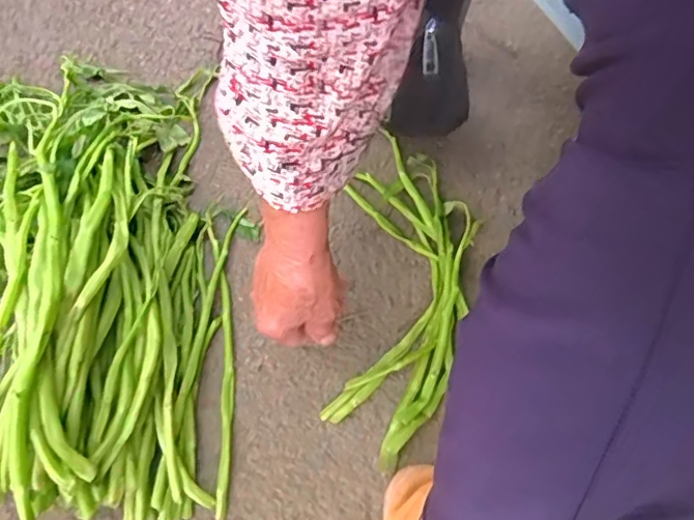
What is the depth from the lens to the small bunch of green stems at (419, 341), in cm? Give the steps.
Edges: (426, 156), (381, 467)
Physical span parallel to the image plane ≈ 29.7 cm
Span in pixels = √((426 − 381)² + (467 − 156)²) = 314 px
Focal length ≈ 590 px
Depth = focal length × physical span / span in pixels = 590 × 29.7 / 314 = 55.8 cm
